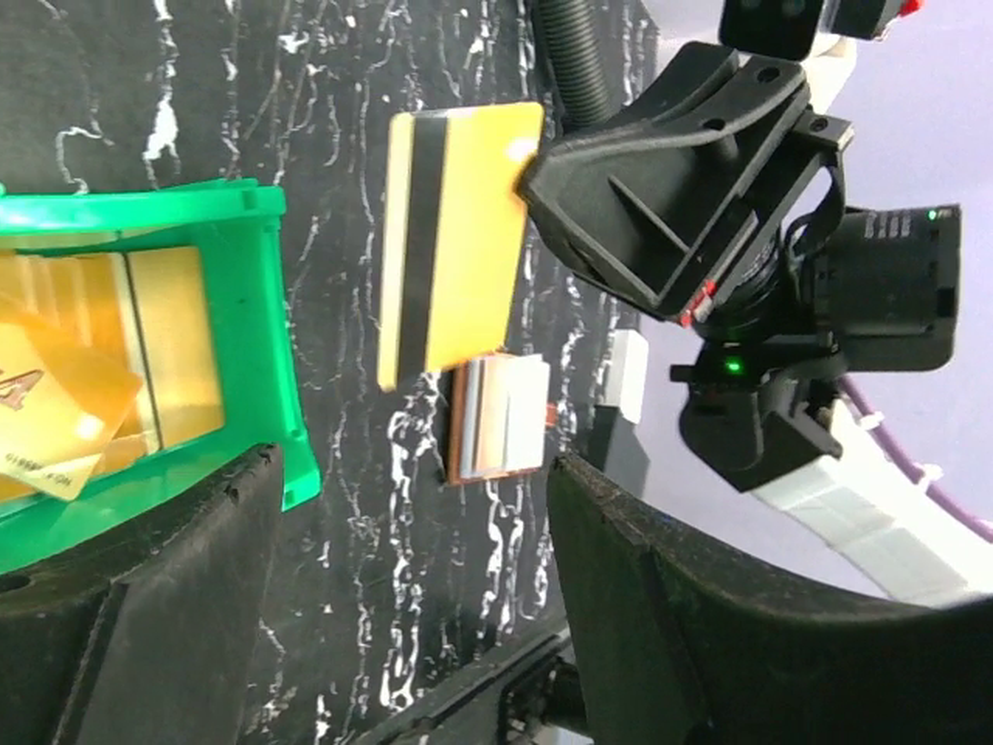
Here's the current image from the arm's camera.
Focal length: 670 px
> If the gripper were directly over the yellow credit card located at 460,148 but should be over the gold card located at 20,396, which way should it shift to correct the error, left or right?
left
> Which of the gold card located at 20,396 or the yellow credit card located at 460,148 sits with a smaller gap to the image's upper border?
the yellow credit card
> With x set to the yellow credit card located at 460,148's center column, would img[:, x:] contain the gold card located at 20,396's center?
no
